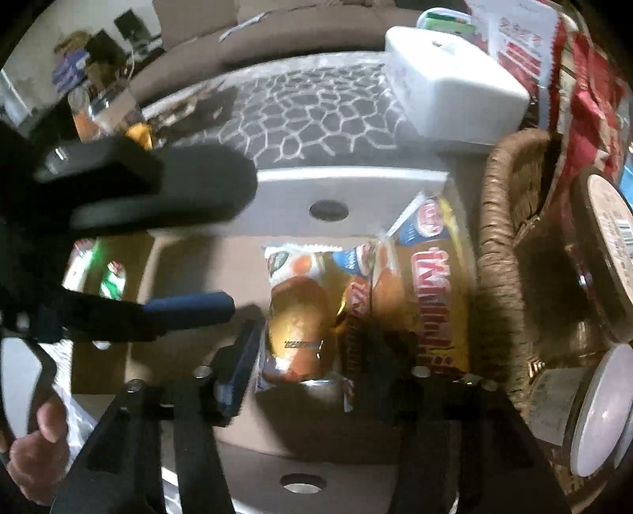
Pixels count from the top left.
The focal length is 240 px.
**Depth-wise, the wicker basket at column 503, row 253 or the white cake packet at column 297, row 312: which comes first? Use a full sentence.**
Of the wicker basket at column 503, row 253 and the white cake packet at column 297, row 312, the one in front from the camera's view is the wicker basket.

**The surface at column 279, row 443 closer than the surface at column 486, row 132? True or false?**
True

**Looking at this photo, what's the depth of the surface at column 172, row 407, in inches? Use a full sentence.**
The surface at column 172, row 407 lies at roughly 2.5 inches from the camera.

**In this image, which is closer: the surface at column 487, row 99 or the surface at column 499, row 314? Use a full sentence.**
Comparing how far the surface at column 487, row 99 and the surface at column 499, row 314 are from the camera, the nearer is the surface at column 499, row 314.

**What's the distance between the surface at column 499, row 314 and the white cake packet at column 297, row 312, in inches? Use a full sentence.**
The estimated distance from the white cake packet at column 297, row 312 to the surface at column 499, row 314 is 3.7 inches.

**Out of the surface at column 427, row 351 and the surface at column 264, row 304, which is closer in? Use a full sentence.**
The nearer to the camera, of the surface at column 427, row 351 and the surface at column 264, row 304, is the surface at column 427, row 351.

